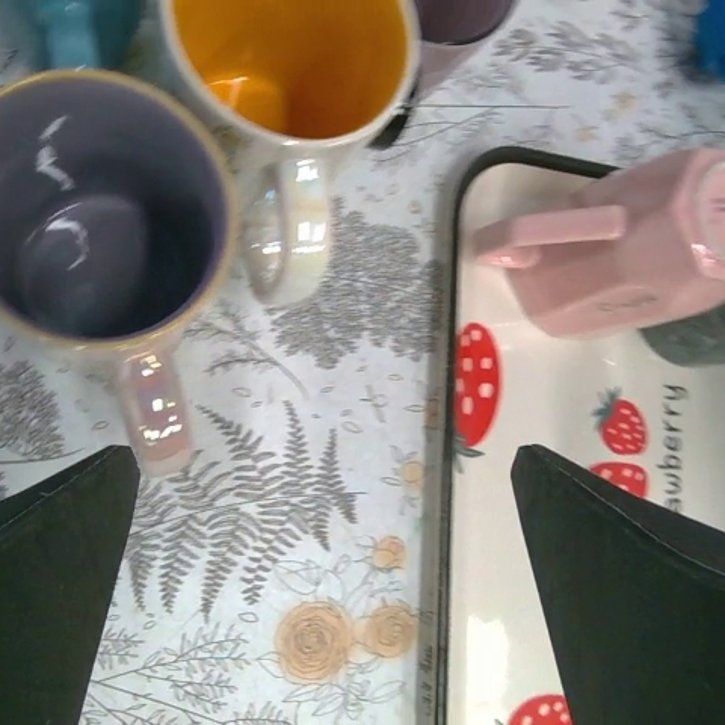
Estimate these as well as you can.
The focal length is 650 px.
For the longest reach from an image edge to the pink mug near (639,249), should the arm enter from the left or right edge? left
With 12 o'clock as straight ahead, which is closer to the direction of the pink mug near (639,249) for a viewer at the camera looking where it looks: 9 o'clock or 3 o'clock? 3 o'clock
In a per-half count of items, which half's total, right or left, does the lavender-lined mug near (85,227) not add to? right
